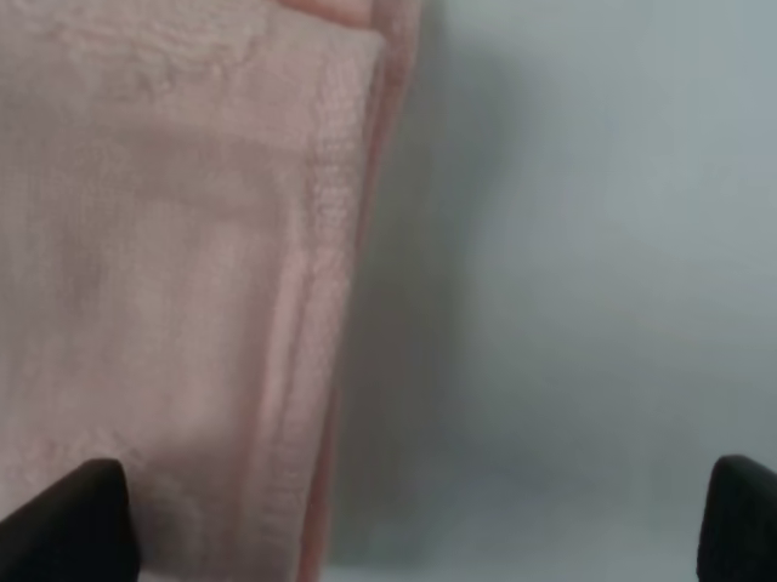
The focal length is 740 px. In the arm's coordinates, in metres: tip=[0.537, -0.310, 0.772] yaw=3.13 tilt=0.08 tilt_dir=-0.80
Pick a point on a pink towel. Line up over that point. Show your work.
Pink towel: pixel (222, 342)
Going straight down, the gripper lands at: (407, 394)
Offset right in the image ≈ -0.032 m
Offset up in the image ≈ 0.018 m
Image right, in the arm's axes = (cos(yaw), sin(yaw)) = (cos(3.13), sin(3.13)) = (-1.000, 0.012)
Image up, in the arm's axes = (-sin(yaw), cos(yaw)) = (-0.012, -1.000)
Move = offset right × image right + offset up × image up = -0.032 × (-1.000, 0.012) + 0.018 × (-0.012, -1.000) = (0.032, -0.018) m
Goal = tip + move = (0.537, -0.310) + (0.032, -0.018) = (0.569, -0.328) m
Length of the move = √(0.032² + (-0.018)²) = 0.037 m
Lined up before moving (within 0.02 m)? 0.037 ≥ 0.02, so no
